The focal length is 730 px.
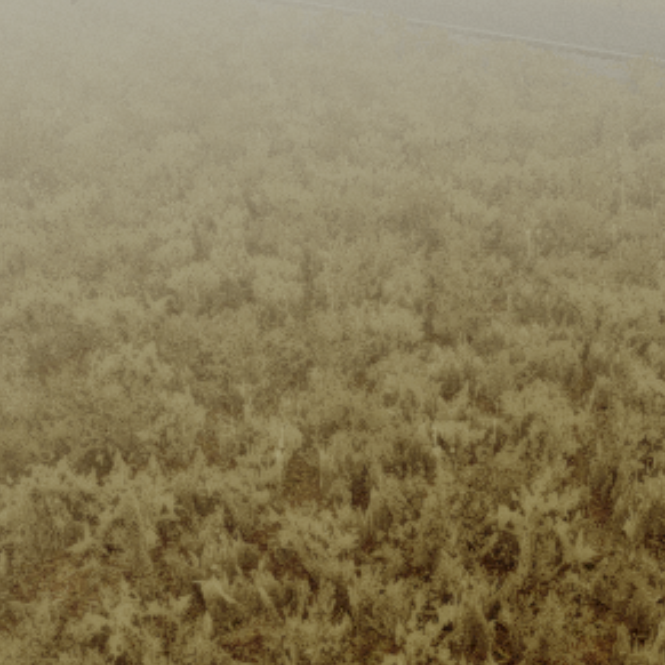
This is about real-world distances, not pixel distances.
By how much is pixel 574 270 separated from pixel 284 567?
4015mm

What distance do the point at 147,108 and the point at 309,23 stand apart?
9275 millimetres

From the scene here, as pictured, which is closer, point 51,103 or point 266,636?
point 266,636

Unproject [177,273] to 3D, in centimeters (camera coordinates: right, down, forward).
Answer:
(-134, -52, 708)

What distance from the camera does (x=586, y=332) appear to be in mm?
6196

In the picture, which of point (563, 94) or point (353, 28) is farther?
point (353, 28)

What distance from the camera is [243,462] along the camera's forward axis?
5097 mm

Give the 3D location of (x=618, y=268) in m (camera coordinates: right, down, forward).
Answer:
(2.72, -0.61, 6.61)

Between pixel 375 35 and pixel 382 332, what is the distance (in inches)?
543

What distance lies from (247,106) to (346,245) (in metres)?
4.25

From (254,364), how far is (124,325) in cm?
109

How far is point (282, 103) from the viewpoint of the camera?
12270 millimetres

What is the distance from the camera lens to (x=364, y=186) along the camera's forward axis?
8841 millimetres

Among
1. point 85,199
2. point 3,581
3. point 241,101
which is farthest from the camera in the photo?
point 241,101

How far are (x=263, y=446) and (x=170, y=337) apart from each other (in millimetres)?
1517

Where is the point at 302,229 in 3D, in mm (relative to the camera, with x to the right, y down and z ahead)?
(-259, -1083, 8104)

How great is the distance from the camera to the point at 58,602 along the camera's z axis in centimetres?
432

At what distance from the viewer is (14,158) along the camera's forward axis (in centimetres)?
976

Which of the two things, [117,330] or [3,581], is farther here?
[117,330]

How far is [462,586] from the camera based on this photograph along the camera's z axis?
12.9 ft

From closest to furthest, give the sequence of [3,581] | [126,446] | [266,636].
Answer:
1. [266,636]
2. [3,581]
3. [126,446]

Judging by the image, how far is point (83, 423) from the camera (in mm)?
5318

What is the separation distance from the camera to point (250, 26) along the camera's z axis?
1841cm
